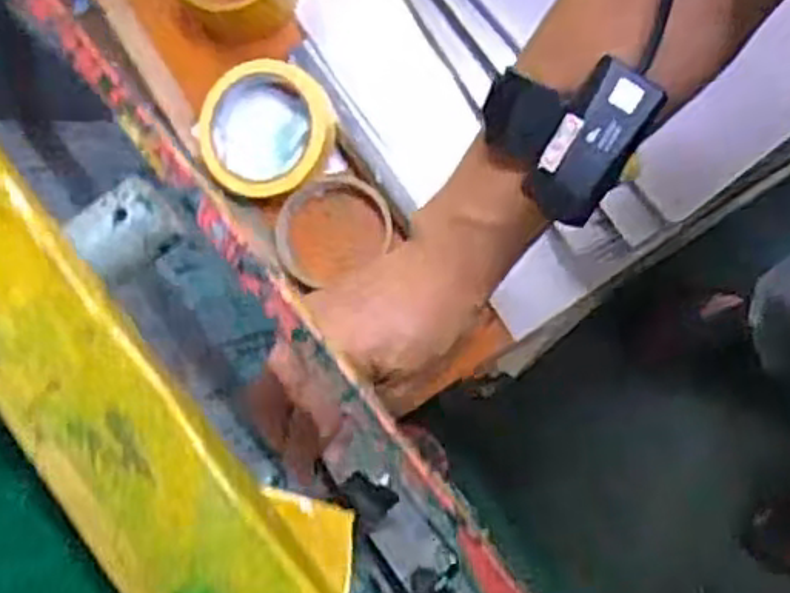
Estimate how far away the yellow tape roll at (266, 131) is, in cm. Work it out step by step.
Edge pixels: (265, 58), (265, 203)
Actual size ≈ 10.7 cm
Apparent size = 203 - 58 = 145 px
Focal length ≈ 970 px
Distance from the camera = focal length * actual size / apparent size = 970 * 10.7 / 145 = 71.6 cm
